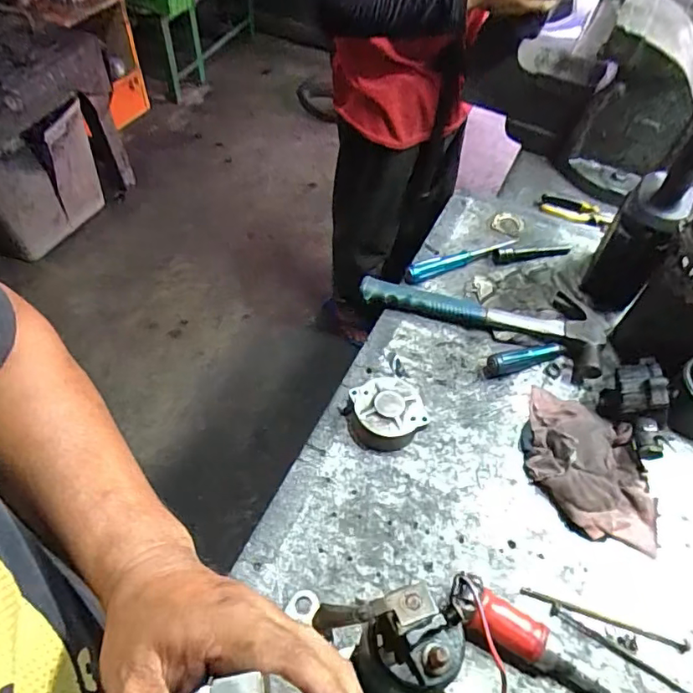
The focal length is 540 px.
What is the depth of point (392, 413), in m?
0.620
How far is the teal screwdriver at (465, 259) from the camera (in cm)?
81.2
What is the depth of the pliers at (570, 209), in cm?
93.1
